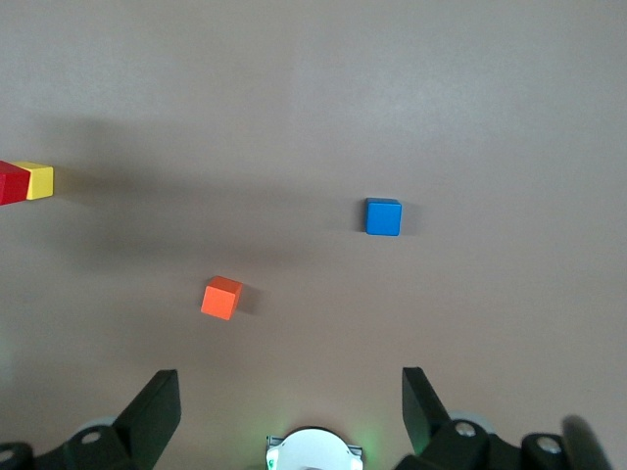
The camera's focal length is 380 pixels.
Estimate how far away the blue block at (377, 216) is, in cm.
54.9
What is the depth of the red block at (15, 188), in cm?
56.5
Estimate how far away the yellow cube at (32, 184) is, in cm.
63.3
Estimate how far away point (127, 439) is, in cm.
11.2
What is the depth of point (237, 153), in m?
0.606
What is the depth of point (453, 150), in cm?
58.4
